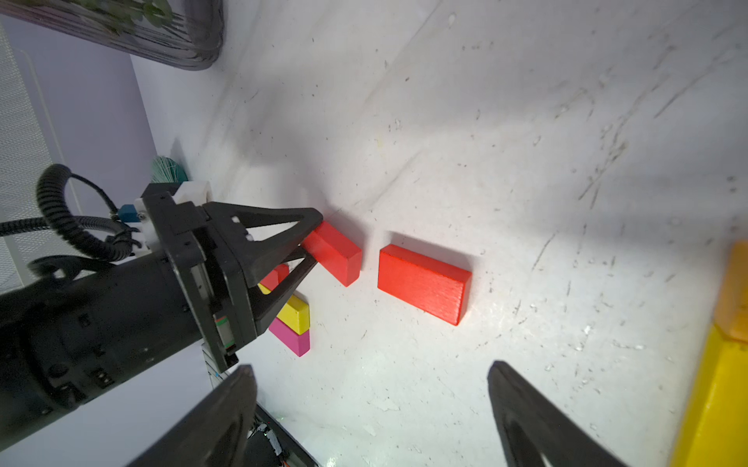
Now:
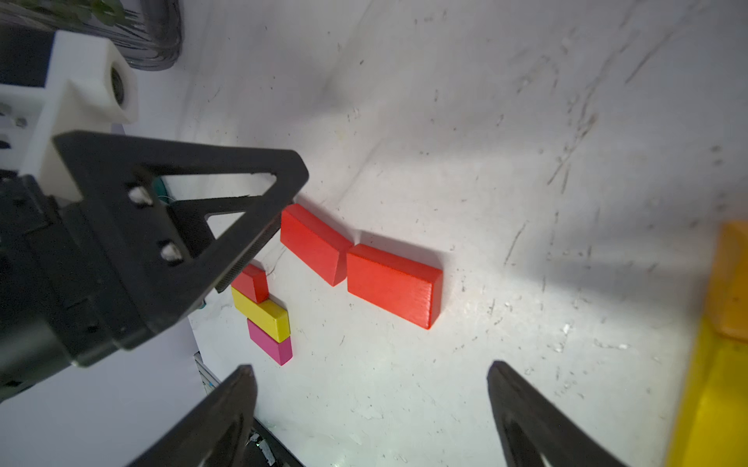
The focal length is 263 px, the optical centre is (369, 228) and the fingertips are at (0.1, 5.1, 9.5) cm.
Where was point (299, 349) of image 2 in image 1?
[317, 342]
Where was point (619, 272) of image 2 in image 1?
[639, 281]
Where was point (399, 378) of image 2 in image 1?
[420, 372]
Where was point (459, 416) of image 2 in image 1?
[478, 409]
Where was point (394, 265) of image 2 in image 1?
[426, 265]
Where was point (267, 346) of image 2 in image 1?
[286, 338]
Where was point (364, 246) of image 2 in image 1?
[395, 246]
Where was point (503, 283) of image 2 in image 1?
[529, 286]
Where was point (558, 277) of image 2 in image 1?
[582, 283]
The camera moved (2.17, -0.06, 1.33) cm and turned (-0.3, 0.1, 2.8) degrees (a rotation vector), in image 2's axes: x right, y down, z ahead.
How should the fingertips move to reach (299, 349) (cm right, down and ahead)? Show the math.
Same point in image 1: (317, 342)
Lens distortion: small
Corrected for the turn = (317, 342) rotated by (0.3, -0.1, -2.8) degrees = (322, 343)
Parallax in x = 322 - 299 = 23 px
Pixels from centre = 322 - 369 = -47 px
Depth = (focal length · move right - pixels from centre · move ahead) / parallax = (263 · 2.17 - (-47) · 1.33) / 23 = (570.71 - (-62.51)) / 23 = 633.22 / 23 = 27.5 cm
Right of the camera ≈ -7.4 cm
Down from the camera ≈ 11.9 cm
Offset = (right, down, depth) - fingertips = (-7.4, 11.9, 27.5) - (0.1, 5.1, 9.5) = (-7.5, 6.8, 18.0) cm
If I closed now, would that point be between the fingertips? no
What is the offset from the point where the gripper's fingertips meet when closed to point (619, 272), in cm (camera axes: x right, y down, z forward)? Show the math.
Same point in image 1: (639, 281)
Lens distortion: small
Corrected for the turn = (639, 281) rotated by (0.3, -0.1, -2.8) degrees = (640, 266)
Parallax in x = 640 - 619 = 21 px
Pixels from centre = 640 - 369 = 271 px
Depth = (focal length · move right - pixels from centre · move ahead) / parallax = (263 · 2.17 - 271 · 1.33) / 21 = (570.71 - 360.43) / 21 = 210.28 / 21 = 10.0 cm
Right of the camera = (x - centre x) · depth / focal length = (619 - 369) · 10.0 / 263 = 9.5 cm
Down from the camera = (y - centre y) · depth / focal length = (272 - 228) · 10.0 / 263 = 1.7 cm
Offset = (right, down, depth) - fingertips = (9.5, 1.7, 10.0) - (0.1, 5.1, 9.5) = (9.4, -3.4, 0.5) cm
If I closed now, would that point be between the fingertips? no
